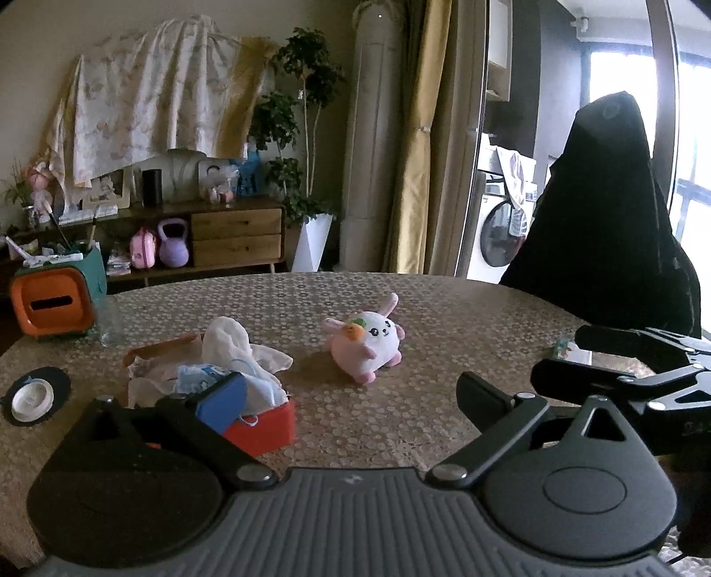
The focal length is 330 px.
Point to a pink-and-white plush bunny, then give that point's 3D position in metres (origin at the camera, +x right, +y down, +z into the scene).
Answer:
[369, 344], at (0.023, 0.066, 0.443)

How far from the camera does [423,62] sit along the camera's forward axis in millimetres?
1401

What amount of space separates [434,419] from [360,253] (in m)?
1.655

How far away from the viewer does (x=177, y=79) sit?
52.10 inches

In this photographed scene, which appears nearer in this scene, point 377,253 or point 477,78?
point 477,78

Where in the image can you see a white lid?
(33,395)

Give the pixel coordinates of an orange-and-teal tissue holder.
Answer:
[53, 306]

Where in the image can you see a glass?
(109,320)

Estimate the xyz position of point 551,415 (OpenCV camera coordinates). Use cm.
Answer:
(5.8, 3.5, 7.9)

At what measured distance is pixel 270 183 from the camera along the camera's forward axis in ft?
5.981

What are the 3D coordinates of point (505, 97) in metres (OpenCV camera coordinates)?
(1.188, -1.534, 2.040)

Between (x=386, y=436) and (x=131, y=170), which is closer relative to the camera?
(x=386, y=436)

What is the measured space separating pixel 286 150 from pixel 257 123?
0.817ft

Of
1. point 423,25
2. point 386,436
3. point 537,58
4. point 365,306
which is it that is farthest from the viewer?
point 537,58

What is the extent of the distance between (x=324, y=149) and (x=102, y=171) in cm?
131.0

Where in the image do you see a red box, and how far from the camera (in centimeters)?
[267,428], 31.9 centimeters

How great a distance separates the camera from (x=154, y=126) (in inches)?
55.11

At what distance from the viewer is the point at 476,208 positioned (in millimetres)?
1829

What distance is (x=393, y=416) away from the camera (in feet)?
1.343

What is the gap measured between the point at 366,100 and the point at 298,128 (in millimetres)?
417

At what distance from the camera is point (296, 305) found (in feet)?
2.215

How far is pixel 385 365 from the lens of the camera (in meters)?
0.502

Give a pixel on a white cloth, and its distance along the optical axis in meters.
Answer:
(231,344), 0.353 meters
